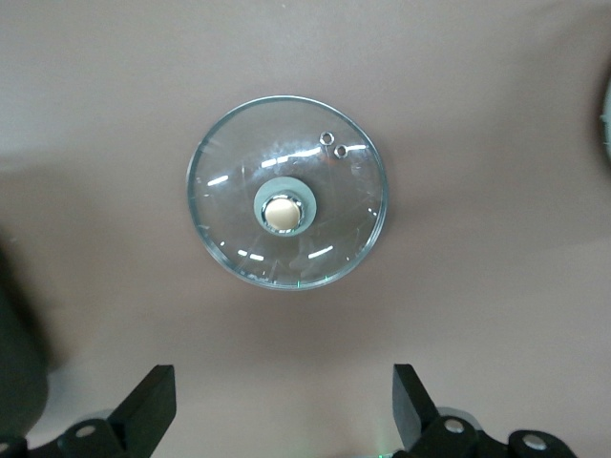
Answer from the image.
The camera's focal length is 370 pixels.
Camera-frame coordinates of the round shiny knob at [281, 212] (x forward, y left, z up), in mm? (389, 29, 22)
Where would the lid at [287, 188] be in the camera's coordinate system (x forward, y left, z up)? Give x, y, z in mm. (407, 23, 49)
